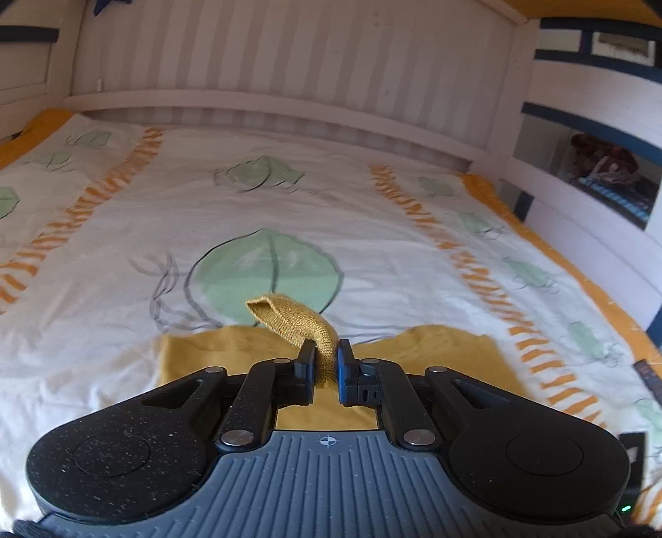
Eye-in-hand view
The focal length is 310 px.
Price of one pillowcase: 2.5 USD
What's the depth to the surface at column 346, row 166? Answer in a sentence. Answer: Seen from the camera, the surface at column 346, row 166 lies at a depth of 1067 mm.
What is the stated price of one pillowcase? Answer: 2.5 USD
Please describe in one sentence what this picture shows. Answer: A dark two-fingered gripper holds up part of a yellow cloth above a bed covered with a white sheet decorated with green leaf-like shapes and orange stripes.
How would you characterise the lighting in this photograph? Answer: The lighting is soft and rather dim.
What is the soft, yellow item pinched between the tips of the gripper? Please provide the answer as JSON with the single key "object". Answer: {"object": "cloth"}
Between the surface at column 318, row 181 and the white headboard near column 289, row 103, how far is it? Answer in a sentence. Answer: Going straight from the white headboard near column 289, row 103 to the surface at column 318, row 181 covers 398 mm.
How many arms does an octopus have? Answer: An octopus has eight arms.
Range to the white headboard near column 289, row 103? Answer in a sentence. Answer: The depth at the white headboard near column 289, row 103 is 1014 mm.
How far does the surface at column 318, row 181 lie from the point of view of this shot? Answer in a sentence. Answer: In camera coordinates, the surface at column 318, row 181 has a depth of 891 mm.
